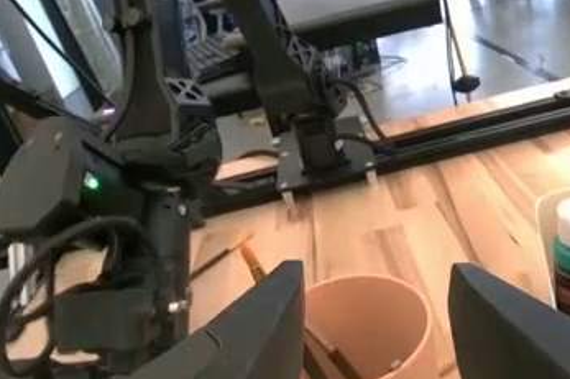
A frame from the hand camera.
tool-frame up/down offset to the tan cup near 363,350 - Down by 11cm.
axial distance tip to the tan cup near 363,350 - 14cm.
